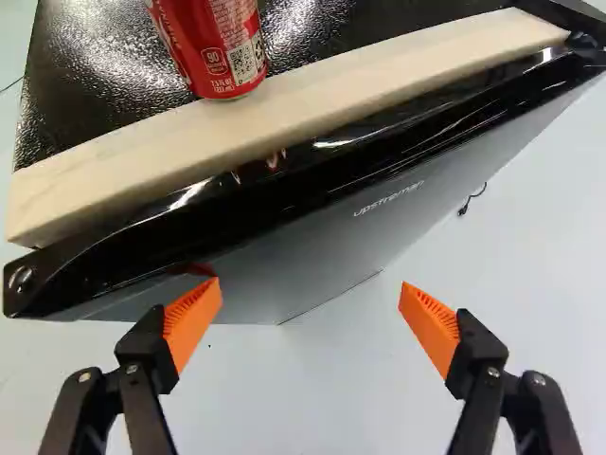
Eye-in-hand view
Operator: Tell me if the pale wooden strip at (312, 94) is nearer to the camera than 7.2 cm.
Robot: no
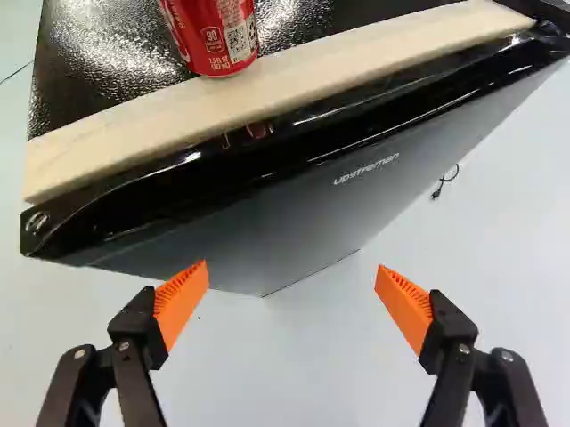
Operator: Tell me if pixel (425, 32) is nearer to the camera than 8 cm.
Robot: no
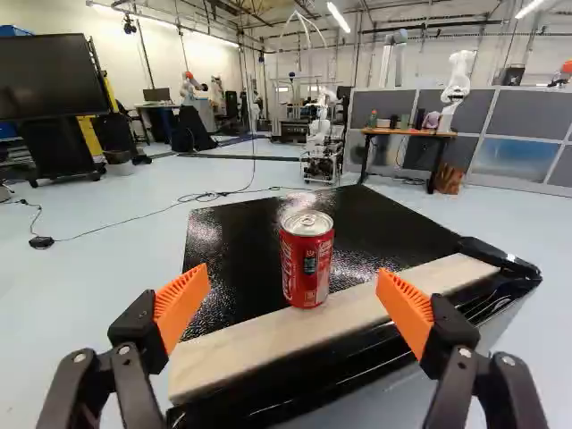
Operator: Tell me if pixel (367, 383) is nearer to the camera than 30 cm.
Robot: yes
